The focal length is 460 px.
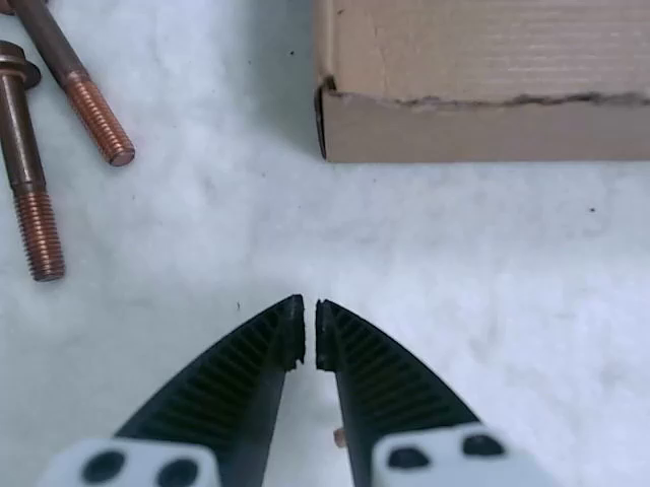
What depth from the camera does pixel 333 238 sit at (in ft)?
0.484

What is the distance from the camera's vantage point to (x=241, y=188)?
149 millimetres

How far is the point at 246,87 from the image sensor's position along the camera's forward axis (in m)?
0.152

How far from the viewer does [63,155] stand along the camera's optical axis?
0.149 meters

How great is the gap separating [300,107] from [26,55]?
0.301 ft

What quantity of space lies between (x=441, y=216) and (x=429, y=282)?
0.86 inches

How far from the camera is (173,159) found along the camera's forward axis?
0.150 metres

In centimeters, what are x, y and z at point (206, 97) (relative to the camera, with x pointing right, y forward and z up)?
(-4.2, 15.2, 4.8)

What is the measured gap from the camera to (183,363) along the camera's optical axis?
143 mm

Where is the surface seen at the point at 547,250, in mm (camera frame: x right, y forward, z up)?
(68, 147, -2)

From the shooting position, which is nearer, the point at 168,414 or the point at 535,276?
the point at 168,414

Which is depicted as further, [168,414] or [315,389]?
[315,389]

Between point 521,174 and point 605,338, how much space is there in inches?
2.29

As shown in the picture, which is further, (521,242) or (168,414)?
(521,242)

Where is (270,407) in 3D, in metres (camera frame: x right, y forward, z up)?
(-0.015, 0.107, -0.038)

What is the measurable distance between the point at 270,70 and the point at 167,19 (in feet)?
0.129

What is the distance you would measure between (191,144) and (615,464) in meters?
0.167

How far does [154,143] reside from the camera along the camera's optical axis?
15.0 centimetres

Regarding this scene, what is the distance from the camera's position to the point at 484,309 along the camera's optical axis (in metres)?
0.145

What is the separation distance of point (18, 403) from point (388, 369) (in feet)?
0.388

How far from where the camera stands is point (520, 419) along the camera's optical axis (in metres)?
0.142
